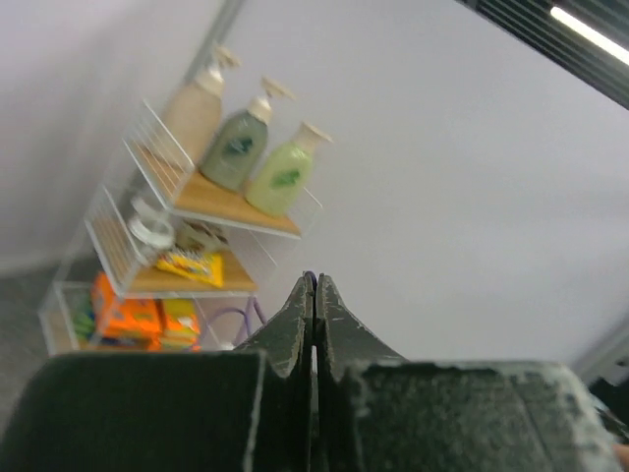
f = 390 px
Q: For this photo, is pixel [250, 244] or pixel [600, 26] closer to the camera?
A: Pixel [250, 244]
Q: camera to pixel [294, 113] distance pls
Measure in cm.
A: ~81.9 centimeters
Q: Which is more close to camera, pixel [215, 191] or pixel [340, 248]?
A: Pixel [215, 191]
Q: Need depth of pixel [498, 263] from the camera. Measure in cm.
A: ~74.4 centimeters
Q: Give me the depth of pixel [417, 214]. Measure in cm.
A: ~77.5 centimeters
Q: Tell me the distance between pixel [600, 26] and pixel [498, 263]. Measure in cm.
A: ~279.0 centimeters
